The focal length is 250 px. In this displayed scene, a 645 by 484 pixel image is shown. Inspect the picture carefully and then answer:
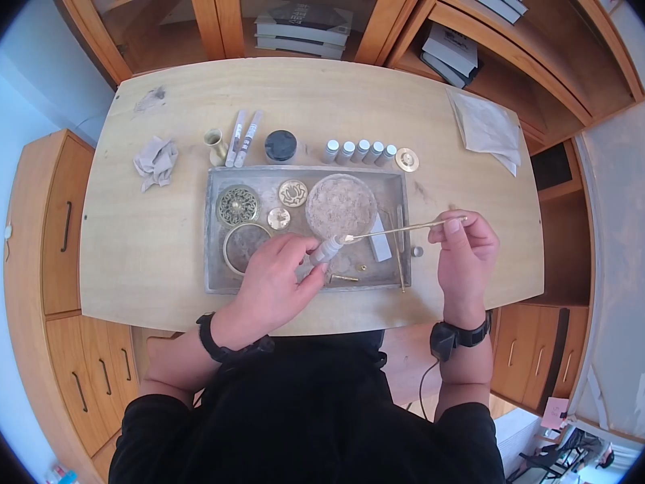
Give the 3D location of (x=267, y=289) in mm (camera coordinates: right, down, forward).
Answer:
(-58, 50, 254)

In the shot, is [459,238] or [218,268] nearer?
[459,238]

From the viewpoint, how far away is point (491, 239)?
23.0 cm

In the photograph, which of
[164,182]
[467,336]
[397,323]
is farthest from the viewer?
[397,323]

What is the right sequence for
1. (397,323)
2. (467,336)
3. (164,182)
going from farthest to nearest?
(397,323), (164,182), (467,336)

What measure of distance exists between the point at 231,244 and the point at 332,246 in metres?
0.155

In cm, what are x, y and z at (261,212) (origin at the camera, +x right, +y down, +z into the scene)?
(-9.2, -4.3, 36.5)

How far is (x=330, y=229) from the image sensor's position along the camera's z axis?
333 millimetres

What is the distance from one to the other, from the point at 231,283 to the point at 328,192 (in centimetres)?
19.2

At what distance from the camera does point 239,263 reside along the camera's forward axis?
1.138 ft

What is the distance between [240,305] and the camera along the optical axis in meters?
0.266

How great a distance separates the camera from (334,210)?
1.092 ft

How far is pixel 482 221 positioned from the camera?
0.231 m

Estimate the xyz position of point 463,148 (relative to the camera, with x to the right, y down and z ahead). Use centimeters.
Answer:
(30.1, -19.8, 44.0)

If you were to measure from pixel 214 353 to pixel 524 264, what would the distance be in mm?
632

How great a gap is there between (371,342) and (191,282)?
40.9 cm

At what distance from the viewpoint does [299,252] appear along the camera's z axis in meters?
0.275

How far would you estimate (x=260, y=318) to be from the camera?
255mm

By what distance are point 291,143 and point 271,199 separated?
0.089 m

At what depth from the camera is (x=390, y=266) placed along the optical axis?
391mm

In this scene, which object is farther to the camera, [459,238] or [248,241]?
[248,241]

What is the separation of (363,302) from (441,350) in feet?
0.488
